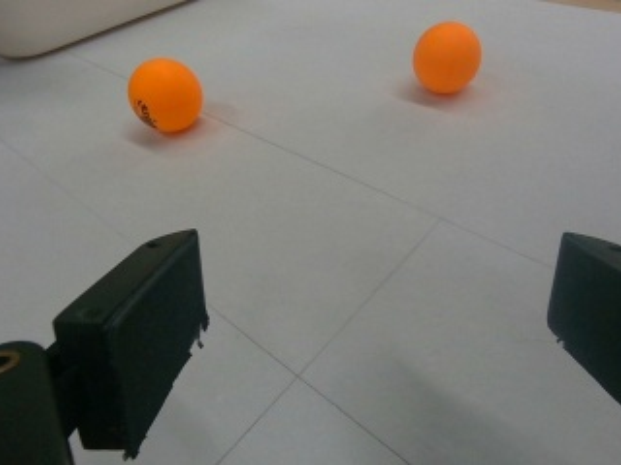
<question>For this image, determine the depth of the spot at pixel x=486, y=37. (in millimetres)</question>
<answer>Roughly 317 millimetres.</answer>
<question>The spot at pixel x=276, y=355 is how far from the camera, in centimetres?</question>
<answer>It's 14.4 centimetres away.</answer>
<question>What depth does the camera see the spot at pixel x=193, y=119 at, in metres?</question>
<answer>Close to 0.246 metres.</answer>
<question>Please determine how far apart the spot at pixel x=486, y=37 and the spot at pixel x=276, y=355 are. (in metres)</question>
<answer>About 0.298 metres.</answer>
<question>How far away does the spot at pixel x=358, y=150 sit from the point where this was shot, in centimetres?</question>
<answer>I'd estimate 22.6 centimetres.</answer>
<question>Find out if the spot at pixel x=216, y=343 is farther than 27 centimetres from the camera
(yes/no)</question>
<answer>no</answer>
